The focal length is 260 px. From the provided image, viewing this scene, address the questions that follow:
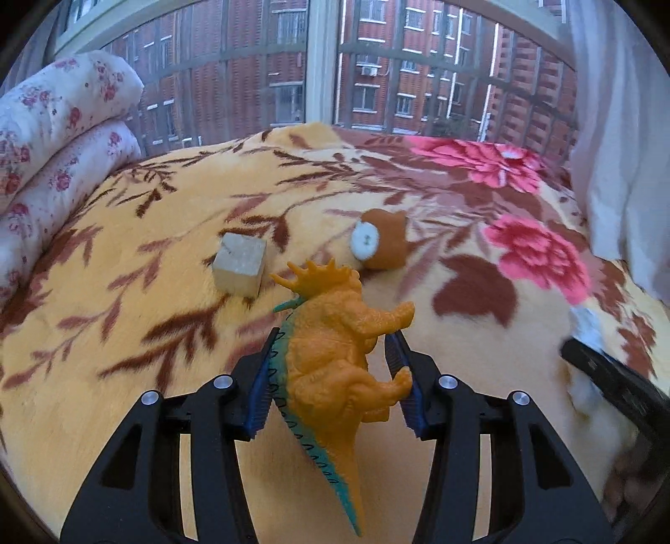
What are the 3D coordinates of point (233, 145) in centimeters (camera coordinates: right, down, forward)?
(-20.9, -25.6, 44.8)

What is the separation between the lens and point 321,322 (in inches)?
3.56

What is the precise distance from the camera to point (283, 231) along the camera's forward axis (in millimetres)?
249

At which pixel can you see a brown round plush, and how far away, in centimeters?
[379,239], 21.3 centimeters

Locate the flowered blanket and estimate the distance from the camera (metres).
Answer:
(146,293), 0.179 metres

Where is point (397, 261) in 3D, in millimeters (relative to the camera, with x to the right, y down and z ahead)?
(52, -9, 216)

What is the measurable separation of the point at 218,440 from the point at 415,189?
1.208 feet

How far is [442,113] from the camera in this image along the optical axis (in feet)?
1.80

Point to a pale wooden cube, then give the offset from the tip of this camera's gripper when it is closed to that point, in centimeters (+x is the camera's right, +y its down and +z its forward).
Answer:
(239, 263), offset (-6.8, -4.1, 4.3)

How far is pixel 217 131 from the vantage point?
0.56 m

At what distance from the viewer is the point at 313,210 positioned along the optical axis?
28.0 centimetres

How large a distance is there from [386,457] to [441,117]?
28.50 inches

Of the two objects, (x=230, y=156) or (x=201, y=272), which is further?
(x=230, y=156)

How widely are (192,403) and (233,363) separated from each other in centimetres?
9.5

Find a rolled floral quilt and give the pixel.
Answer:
[55, 146]

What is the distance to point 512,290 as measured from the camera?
8.61 inches

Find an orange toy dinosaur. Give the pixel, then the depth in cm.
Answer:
[335, 356], 8.2 cm

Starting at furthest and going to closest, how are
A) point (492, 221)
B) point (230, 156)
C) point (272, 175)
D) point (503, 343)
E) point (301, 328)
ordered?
point (230, 156), point (272, 175), point (492, 221), point (503, 343), point (301, 328)

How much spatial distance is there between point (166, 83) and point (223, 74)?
0.18 meters

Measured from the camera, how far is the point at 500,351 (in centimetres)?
17.0

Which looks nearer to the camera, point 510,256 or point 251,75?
point 510,256

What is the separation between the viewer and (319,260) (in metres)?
0.23
